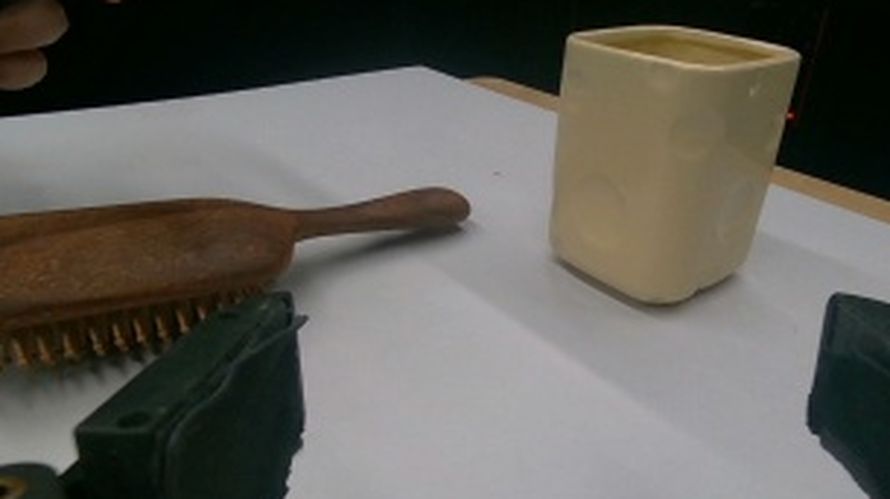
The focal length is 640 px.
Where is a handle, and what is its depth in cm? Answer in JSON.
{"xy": [427, 208], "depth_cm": 33.1}
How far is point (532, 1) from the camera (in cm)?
150.4
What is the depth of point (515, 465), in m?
0.209
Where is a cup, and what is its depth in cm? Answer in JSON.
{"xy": [675, 91], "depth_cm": 23.9}
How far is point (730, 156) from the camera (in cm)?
25.9
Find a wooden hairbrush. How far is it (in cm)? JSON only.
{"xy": [56, 287], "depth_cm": 22.0}
